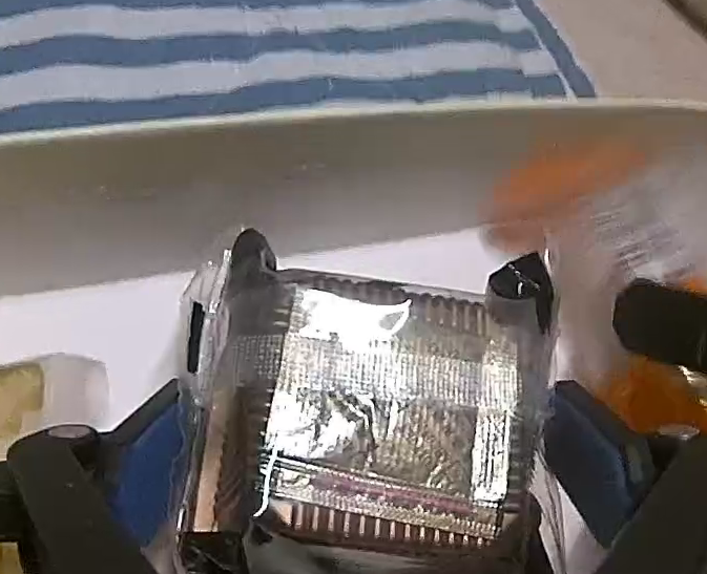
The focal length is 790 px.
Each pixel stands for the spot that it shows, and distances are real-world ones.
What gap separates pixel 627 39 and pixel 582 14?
1.11 inches

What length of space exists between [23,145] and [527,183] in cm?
14.3

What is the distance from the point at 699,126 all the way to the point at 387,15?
0.372ft

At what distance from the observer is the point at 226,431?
5.13 inches

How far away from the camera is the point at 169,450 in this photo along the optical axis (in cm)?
12.0

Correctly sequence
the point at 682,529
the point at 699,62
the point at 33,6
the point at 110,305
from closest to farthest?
the point at 682,529 → the point at 110,305 → the point at 33,6 → the point at 699,62

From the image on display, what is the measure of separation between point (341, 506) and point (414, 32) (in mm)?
183

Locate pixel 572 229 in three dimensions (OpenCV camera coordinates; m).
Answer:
(0.069, -0.018, 0.242)

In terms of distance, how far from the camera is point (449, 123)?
7.45 inches

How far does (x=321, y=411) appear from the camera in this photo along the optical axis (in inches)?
5.14

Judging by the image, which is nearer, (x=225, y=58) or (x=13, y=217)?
(x=13, y=217)

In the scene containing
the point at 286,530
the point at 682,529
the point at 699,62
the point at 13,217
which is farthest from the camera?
the point at 699,62

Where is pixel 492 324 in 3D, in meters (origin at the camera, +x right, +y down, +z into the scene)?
(0.025, 0.007, 0.141)

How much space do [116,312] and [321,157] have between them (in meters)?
0.06

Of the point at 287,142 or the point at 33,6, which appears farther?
the point at 33,6

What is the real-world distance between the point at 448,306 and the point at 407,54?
13.6cm

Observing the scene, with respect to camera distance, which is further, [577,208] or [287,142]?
[577,208]

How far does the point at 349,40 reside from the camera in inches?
9.65

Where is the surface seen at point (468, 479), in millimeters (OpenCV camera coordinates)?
(19, 32, 128)

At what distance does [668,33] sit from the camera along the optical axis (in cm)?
38.0

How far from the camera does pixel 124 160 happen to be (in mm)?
153

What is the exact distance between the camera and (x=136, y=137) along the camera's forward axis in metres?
0.15

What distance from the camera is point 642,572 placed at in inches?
2.75
